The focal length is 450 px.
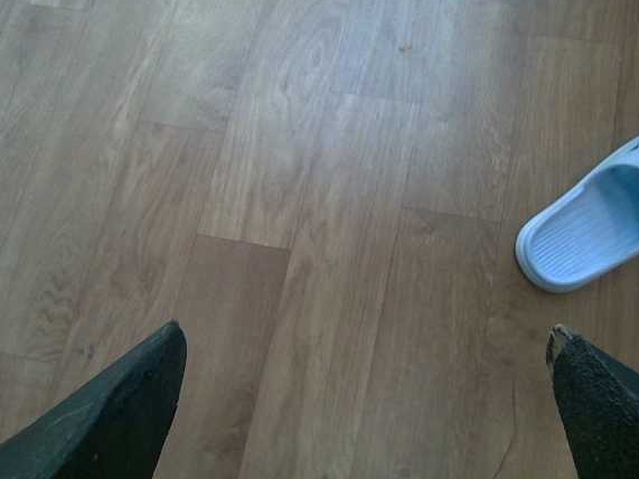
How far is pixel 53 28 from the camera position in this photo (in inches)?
23.21

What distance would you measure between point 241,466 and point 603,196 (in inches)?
18.51

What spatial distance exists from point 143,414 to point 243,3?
0.597m

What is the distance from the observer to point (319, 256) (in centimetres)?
49.6

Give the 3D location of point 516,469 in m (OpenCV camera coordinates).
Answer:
(0.195, 0.227, 0.434)

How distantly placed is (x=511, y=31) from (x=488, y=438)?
460 millimetres

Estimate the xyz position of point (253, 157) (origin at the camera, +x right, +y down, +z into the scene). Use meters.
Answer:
(-0.077, -0.096, 0.525)

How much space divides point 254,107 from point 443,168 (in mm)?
234

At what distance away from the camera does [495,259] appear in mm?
478

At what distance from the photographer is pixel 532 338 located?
1.504ft

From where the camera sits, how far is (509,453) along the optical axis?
438 millimetres

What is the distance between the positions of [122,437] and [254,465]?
0.431 m

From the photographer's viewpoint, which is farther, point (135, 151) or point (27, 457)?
point (135, 151)

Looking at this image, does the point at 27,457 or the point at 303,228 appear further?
the point at 303,228

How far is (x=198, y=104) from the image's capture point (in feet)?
1.793

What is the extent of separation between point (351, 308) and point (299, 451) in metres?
0.156

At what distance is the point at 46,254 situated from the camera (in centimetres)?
52.4

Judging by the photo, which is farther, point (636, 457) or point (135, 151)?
point (135, 151)

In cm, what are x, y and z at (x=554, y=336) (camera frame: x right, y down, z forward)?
(5.6, 2.3, 10.5)

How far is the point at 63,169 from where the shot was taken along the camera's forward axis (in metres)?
0.548

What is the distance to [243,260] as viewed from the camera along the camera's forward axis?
0.502m
